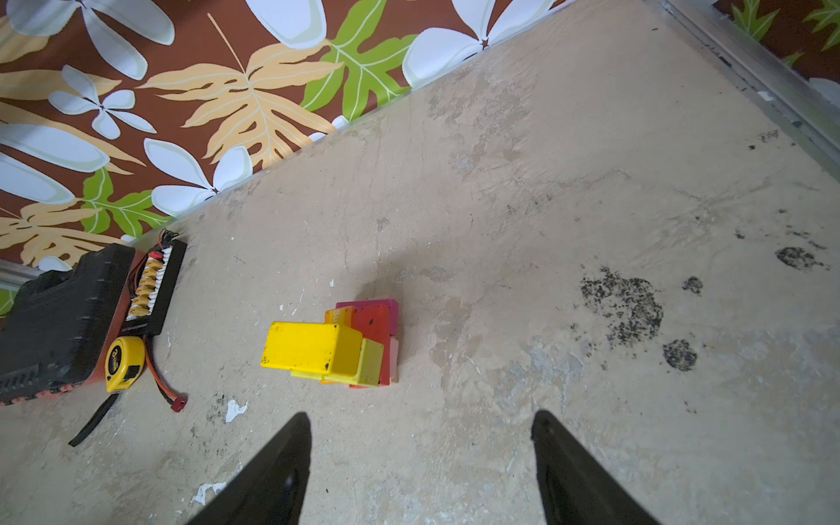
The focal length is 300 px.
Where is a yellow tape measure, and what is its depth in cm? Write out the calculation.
Position in the image: (127, 354)
Edge pixels: (125, 336), (125, 389)
Size in pixels = 389 - 336 = 53 px
Real size: about 6.6 cm
Distance = focal length * real size / size in pixels = 300 * 6.6 / 53 = 37.4 cm
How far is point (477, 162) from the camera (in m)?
0.322
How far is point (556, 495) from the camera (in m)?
0.080
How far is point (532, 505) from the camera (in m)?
0.199
